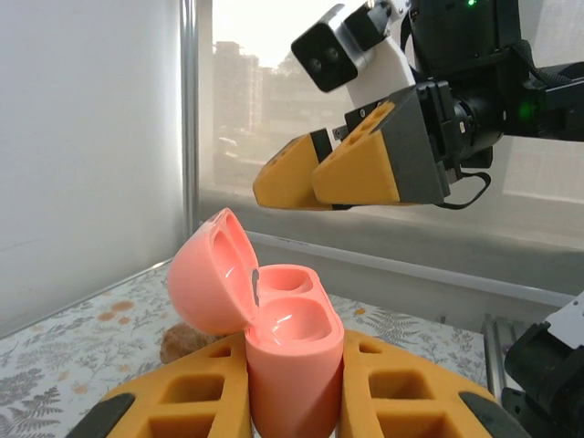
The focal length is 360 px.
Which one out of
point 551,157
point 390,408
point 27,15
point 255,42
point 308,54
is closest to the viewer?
point 390,408

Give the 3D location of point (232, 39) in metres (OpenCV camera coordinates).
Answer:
(-0.133, -0.427, 0.850)

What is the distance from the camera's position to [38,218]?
649mm

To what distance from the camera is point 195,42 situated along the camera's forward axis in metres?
0.854

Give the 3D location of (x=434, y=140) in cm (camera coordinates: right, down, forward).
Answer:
(8.0, -4.3, 19.5)

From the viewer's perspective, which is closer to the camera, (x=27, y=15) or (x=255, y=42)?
(x=27, y=15)

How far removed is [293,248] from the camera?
0.925 m

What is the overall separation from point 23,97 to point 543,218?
0.963 m

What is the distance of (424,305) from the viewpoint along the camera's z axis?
81.2 cm

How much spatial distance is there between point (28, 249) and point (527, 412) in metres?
0.796

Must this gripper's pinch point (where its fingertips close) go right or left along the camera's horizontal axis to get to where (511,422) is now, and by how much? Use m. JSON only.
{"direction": "right", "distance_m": 0.035}

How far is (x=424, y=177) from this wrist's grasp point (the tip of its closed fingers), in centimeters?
12.0

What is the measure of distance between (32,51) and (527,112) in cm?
71.5

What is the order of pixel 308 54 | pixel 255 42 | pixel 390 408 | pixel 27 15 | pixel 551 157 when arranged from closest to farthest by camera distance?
pixel 390 408 → pixel 308 54 → pixel 27 15 → pixel 551 157 → pixel 255 42

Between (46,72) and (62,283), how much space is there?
0.395 m

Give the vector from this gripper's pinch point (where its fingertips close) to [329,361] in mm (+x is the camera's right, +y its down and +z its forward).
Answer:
(6, -7, -23)

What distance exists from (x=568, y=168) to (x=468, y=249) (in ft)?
0.760

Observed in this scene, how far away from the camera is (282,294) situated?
0.091 m

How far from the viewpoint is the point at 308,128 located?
0.838 metres

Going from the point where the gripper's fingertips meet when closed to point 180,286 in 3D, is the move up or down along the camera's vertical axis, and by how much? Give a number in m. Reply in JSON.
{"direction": "up", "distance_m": 0.021}

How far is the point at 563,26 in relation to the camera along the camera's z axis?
2.031 ft

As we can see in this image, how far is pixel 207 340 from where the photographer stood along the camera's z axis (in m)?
0.448

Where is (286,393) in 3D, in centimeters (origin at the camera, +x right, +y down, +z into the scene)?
(0.0, 3.4, 7.0)

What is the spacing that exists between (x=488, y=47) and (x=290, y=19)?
2.157 feet

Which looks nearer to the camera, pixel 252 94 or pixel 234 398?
pixel 234 398

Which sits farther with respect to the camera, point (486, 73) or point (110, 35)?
point (110, 35)

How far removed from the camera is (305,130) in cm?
84.3
